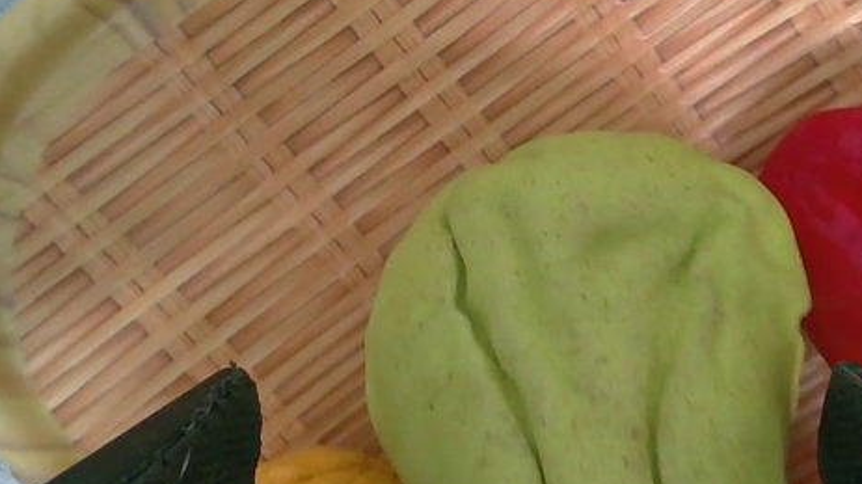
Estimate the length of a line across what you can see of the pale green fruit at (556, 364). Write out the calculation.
True span ≈ 6.2 cm
Opposite edges: (367, 364), (801, 364)
Span in the image = 801 − 367 = 434 px
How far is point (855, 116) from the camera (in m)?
0.120
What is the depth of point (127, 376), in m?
0.131
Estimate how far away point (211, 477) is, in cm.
8.2
